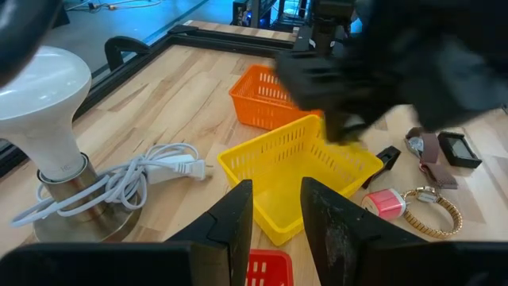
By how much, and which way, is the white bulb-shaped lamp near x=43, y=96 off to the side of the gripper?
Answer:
Best guess: 14.5 centimetres to the left.
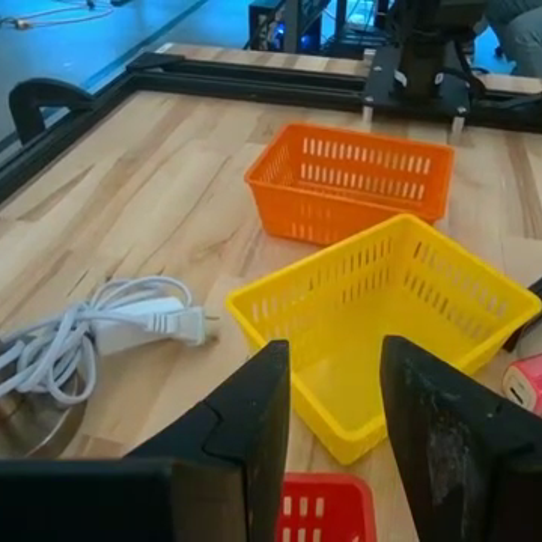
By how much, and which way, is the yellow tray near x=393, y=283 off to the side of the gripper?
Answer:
Best guess: 6.2 centimetres to the right.
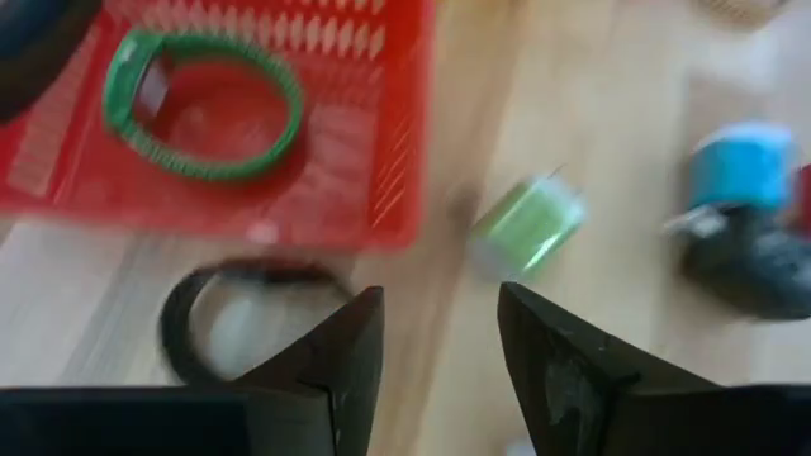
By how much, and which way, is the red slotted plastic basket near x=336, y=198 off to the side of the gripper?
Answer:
Best guess: 4.1 centimetres to the left.
